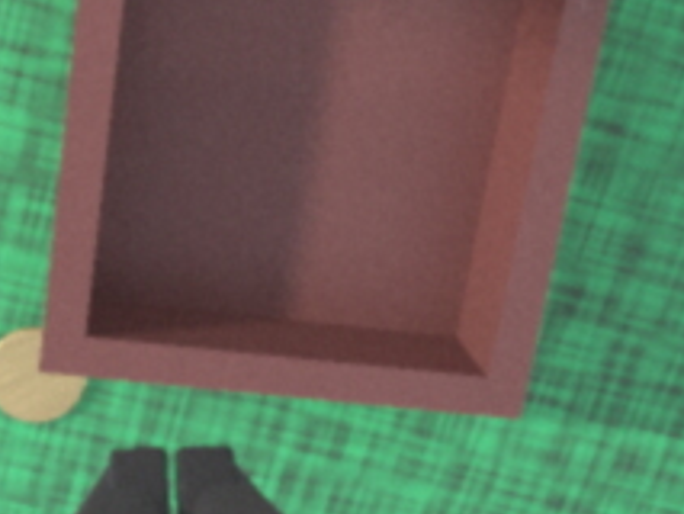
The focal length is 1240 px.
How far back from the lens is the spot at pixel (149,191)? 24.4 centimeters
Report the point-to-point distance between the spot at pixel (149,191) and the coin near (24,383). 4.9 centimeters
Camera distance of the coin near (24,383)? 25.2 centimeters
camera to the tray near (325,81) distance pls 24.5 centimeters
What's the camera's distance to the spot at pixel (518,27)? 24.8 centimeters
Can you tell how far the spot at pixel (650,316) is from the camera? 27.6 centimeters
Depth estimate for the spot at pixel (605,65), please. 25.7 centimeters
